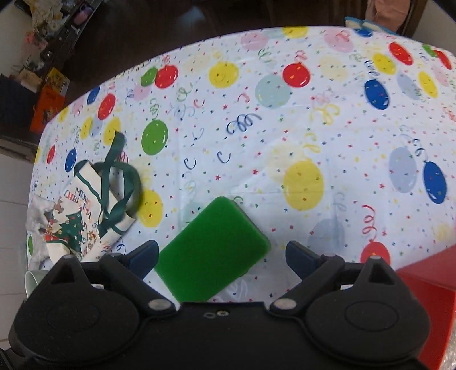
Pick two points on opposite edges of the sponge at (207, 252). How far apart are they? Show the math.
Actual span ≈ 6.8 cm
Opposite edges: (184, 228), (233, 280)
Apparent span = √((233 - 184)² + (280 - 228)²) = 71 px
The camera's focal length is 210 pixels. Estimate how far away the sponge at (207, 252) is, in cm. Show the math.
Depth = focal length × actual span / apparent span = 210 × 6.8 / 71 = 20.1 cm
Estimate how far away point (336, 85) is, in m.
0.21
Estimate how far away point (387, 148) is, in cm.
18.4
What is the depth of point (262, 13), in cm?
105.6
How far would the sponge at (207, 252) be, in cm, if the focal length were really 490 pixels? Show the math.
Depth = focal length × actual span / apparent span = 490 × 6.8 / 71 = 46.9 cm
